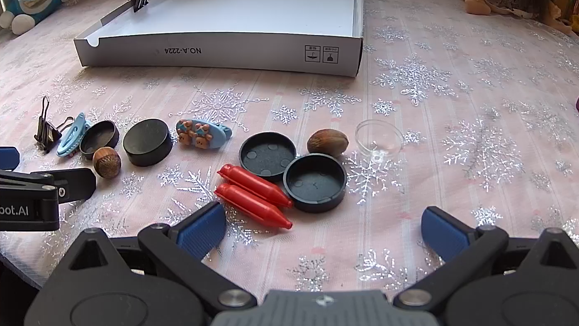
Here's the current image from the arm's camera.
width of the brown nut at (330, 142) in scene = 1.5 cm
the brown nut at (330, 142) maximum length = 2.3 cm
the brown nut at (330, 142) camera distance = 17.9 cm
